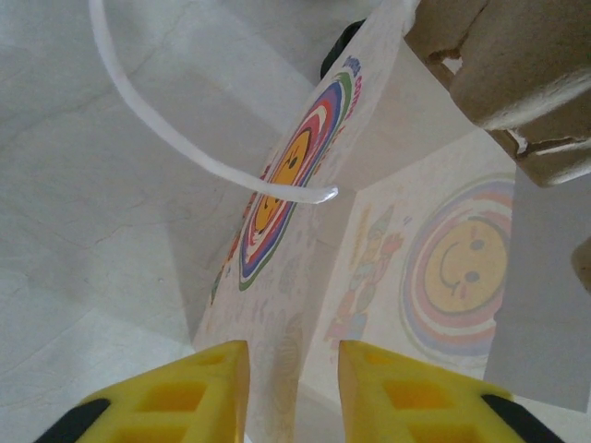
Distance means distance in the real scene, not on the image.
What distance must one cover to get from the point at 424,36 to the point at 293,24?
1.102ft

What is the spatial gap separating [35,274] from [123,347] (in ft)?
0.310

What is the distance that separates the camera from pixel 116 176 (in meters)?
0.334

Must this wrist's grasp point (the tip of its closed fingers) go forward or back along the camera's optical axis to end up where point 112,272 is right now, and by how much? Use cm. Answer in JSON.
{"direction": "forward", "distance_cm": 22.5}

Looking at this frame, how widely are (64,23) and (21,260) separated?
227mm

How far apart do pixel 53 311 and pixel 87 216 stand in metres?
0.084

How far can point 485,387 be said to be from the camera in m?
0.066

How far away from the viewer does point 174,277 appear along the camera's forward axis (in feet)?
1.095

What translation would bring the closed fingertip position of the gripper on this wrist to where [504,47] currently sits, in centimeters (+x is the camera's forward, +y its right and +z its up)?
(0.1, 5.5, 8.1)

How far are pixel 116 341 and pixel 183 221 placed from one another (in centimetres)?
11.9

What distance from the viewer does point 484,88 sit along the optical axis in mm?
101

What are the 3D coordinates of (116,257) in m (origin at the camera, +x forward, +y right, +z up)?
(0.321, -0.154, -0.031)

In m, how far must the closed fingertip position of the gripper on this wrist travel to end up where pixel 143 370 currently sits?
0.270

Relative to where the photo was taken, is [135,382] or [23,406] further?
[23,406]

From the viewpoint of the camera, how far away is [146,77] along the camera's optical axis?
0.360 metres

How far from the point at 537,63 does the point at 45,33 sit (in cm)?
40.6

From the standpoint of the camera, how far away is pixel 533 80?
8.9cm

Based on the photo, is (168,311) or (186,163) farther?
(186,163)

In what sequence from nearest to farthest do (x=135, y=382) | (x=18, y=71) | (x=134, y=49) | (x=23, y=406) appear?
(x=135, y=382) → (x=23, y=406) → (x=18, y=71) → (x=134, y=49)

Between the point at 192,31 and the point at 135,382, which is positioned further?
the point at 192,31

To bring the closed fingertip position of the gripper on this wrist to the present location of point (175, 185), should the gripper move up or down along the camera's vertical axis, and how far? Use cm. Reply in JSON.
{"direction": "up", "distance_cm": 7.2}

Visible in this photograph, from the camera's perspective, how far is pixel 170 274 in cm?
33.3

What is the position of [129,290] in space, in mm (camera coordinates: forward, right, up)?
(320, -142, -60)

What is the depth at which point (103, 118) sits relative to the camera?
1.112 ft

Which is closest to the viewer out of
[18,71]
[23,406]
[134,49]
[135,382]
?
[135,382]

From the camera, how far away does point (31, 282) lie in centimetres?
29.7

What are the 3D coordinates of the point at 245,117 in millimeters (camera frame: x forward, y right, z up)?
(386, -48, 112)
